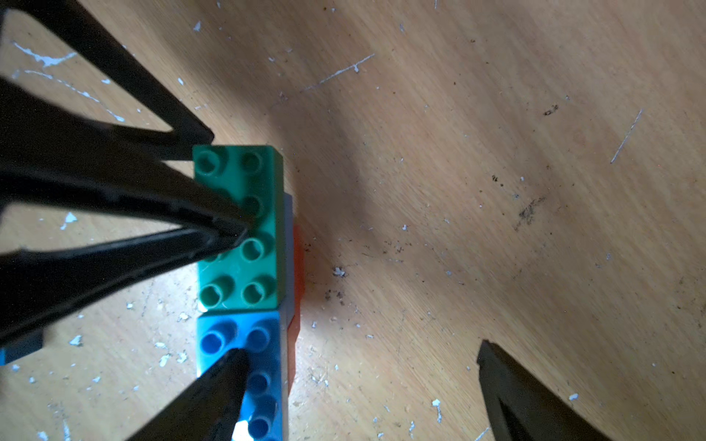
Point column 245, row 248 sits 94 mm from the camera.
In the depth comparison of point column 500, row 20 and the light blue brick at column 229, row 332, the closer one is the light blue brick at column 229, row 332.
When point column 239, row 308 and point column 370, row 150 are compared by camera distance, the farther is point column 370, row 150.
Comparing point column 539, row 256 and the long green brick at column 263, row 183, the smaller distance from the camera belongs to the long green brick at column 263, row 183.
